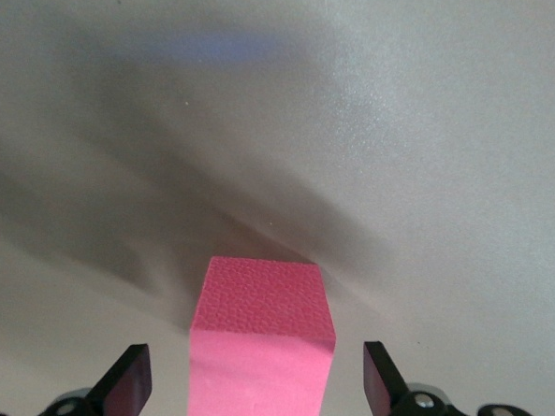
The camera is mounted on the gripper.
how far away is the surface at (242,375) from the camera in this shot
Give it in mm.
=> It's roughly 148 mm from the lens.
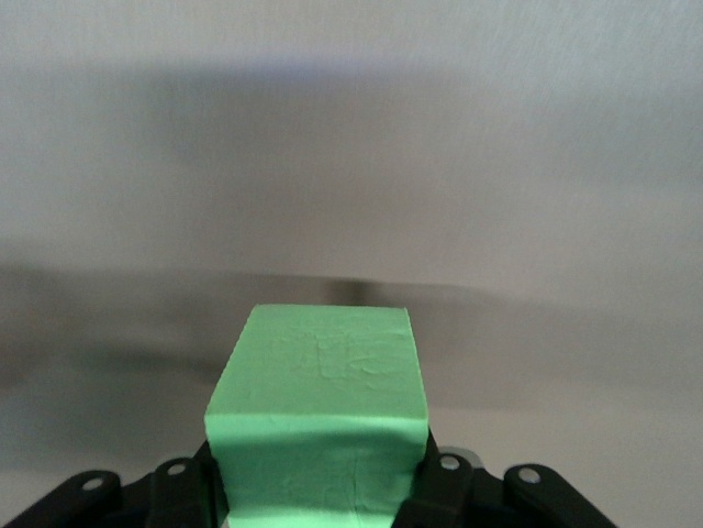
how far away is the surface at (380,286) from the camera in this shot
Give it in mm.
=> It's roughly 190 mm from the lens.
